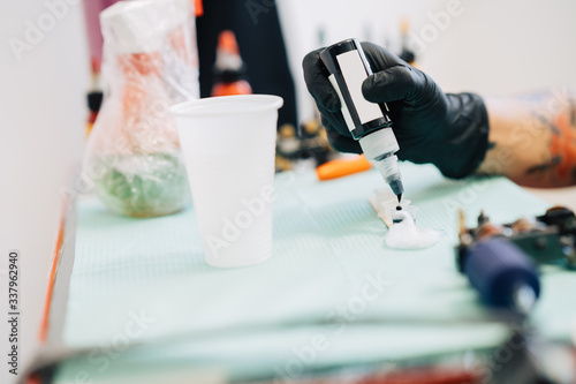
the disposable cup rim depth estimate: 509 millimeters.
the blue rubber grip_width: 32 millimeters.
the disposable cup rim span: 71 millimeters.
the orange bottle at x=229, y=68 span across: 31 millimeters.
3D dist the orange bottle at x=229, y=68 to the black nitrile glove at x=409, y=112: 276 millimeters.
